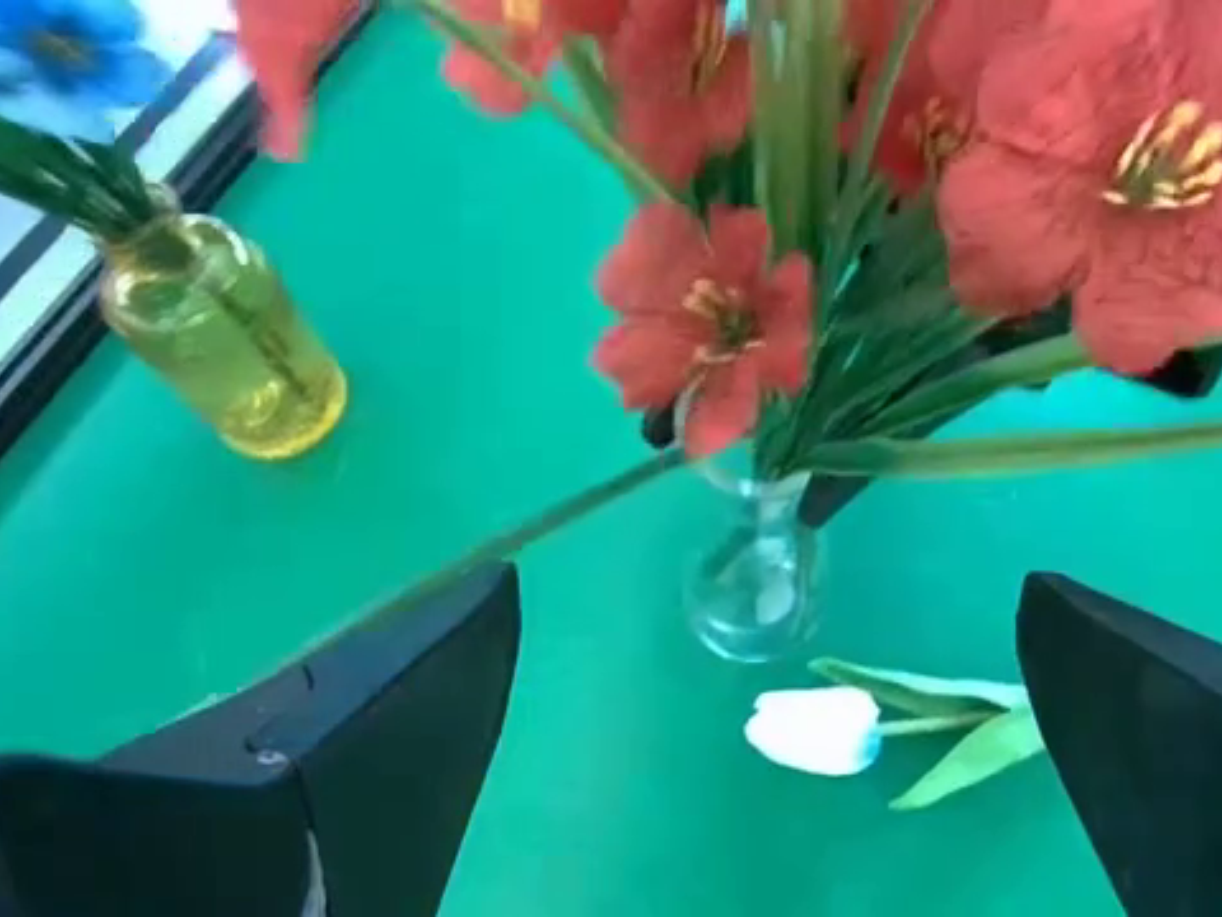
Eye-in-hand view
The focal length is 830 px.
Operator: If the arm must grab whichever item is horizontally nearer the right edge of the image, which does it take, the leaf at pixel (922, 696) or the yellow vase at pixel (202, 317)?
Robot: The leaf.
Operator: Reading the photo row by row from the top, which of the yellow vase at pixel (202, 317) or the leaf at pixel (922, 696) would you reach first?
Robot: The yellow vase.
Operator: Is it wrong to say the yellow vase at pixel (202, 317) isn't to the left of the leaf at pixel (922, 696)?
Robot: Yes.
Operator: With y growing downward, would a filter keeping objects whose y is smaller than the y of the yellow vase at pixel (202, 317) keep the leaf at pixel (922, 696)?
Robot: No.
